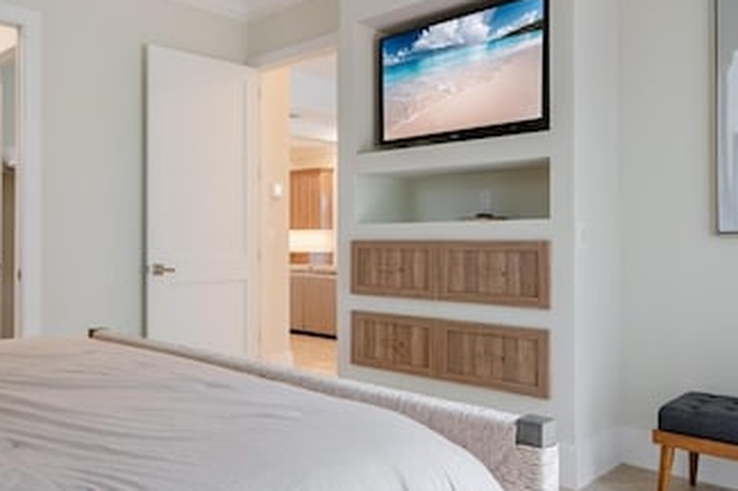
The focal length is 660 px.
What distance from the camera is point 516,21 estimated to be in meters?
3.10

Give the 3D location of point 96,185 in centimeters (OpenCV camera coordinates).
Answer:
(-162, -36, 387)

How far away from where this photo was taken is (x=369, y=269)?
369 centimetres

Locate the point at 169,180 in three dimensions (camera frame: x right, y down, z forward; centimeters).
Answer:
(-125, -41, 409)

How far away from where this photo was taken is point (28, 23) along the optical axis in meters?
3.56

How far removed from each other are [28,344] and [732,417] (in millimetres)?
2488

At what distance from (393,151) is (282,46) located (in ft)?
4.84

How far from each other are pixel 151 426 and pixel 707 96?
279 cm

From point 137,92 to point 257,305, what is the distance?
1.62m

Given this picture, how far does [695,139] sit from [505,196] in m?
0.97

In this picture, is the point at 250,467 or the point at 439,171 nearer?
the point at 250,467

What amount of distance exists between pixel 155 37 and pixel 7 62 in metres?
1.10

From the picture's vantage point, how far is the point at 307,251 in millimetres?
9844

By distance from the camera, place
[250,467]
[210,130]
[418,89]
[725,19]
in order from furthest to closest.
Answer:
[210,130]
[418,89]
[725,19]
[250,467]

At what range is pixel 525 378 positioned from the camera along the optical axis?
3040 millimetres

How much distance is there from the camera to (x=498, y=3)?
10.6 ft

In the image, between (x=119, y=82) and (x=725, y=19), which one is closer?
(x=725, y=19)

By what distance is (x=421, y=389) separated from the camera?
3.50 metres

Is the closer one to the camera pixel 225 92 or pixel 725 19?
pixel 725 19

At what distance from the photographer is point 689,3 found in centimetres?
302

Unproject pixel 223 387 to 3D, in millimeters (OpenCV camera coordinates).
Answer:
(-330, 318, 1494)

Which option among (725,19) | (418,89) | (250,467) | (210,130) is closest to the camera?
(250,467)

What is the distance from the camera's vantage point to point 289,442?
111 centimetres
